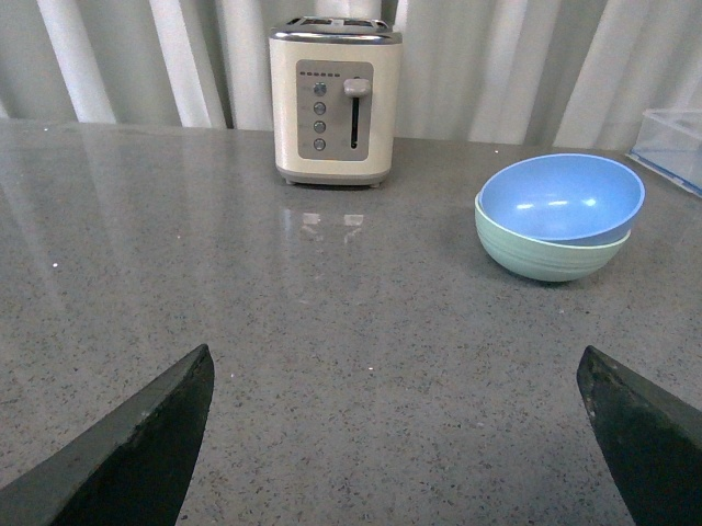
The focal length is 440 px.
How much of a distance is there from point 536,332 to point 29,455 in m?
0.341

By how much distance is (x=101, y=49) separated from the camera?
27.93 inches

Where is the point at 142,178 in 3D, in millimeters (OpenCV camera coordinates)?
(-277, -122, 578)

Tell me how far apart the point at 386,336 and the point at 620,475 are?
0.246 m

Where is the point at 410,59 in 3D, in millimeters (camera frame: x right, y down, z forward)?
(96, -334, 692)

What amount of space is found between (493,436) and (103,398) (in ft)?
0.779

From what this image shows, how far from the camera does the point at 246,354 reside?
308 millimetres

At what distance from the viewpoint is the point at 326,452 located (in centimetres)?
24.3

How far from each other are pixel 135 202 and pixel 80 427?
0.333 m

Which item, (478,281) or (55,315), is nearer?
(55,315)

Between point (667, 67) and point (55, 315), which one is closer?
point (55, 315)

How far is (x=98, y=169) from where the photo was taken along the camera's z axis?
0.597 m

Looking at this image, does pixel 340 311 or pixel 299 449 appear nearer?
pixel 299 449

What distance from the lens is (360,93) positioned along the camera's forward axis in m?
0.474

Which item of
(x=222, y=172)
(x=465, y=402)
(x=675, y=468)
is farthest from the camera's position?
(x=222, y=172)

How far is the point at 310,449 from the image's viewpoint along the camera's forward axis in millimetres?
243

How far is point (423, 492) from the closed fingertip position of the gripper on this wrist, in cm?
15.7

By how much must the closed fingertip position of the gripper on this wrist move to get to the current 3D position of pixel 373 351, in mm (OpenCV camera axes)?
(8, 38, 216)

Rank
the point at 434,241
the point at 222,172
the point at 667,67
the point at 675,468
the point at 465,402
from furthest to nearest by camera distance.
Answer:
the point at 667,67 > the point at 222,172 > the point at 434,241 > the point at 465,402 > the point at 675,468

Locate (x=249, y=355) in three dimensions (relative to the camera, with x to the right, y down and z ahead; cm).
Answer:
(-7.1, 6.0, 30.7)

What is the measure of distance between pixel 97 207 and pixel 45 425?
0.320m

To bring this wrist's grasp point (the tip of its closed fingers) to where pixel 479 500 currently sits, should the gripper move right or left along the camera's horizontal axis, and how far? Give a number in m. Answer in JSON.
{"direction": "right", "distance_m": 0.057}

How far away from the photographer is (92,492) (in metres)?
0.060

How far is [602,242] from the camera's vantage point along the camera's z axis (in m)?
0.358

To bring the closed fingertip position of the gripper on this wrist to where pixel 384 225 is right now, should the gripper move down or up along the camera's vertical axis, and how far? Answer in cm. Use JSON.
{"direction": "up", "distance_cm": 7.1}

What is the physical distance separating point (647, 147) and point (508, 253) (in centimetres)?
53.3

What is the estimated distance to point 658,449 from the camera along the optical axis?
77 mm
